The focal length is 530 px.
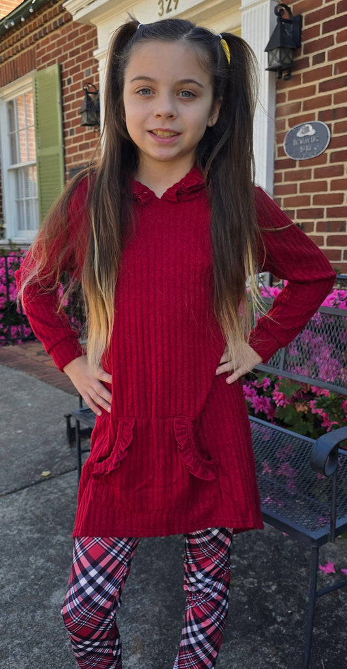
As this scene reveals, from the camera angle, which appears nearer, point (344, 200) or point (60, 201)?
point (60, 201)

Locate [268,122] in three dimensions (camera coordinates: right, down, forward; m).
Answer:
(0.64, -1.42, 3.56)

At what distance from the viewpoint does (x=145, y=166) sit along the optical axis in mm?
1409

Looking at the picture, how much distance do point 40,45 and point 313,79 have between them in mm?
4204

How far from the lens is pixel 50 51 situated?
19.9ft

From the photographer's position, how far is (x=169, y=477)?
4.21ft

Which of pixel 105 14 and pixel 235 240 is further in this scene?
pixel 105 14

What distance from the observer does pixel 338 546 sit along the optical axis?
2.23 m

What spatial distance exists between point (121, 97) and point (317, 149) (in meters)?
2.28

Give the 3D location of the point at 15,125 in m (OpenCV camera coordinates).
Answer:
(-2.30, -3.03, 7.69)

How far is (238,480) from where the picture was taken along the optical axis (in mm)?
1322

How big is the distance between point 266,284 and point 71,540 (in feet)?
6.84

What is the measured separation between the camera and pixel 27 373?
15.7 ft

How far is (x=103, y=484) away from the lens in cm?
132

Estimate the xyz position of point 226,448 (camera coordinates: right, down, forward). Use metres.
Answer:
(0.13, 0.29, 1.33)

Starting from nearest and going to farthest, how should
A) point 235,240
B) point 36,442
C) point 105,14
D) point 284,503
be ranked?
point 235,240, point 284,503, point 36,442, point 105,14

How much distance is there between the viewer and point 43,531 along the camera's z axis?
7.81 feet

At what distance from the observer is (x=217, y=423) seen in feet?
4.37

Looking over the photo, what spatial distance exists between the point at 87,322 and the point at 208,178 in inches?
19.9

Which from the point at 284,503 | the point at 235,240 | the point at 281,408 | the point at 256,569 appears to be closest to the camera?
the point at 235,240

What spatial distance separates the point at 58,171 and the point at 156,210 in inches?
207

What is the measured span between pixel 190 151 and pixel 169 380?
60 cm
